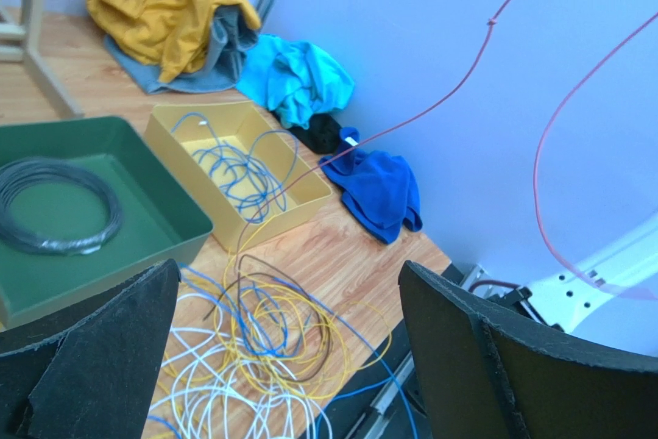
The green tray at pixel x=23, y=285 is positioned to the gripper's left.
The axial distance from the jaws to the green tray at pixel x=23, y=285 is 0.089m.
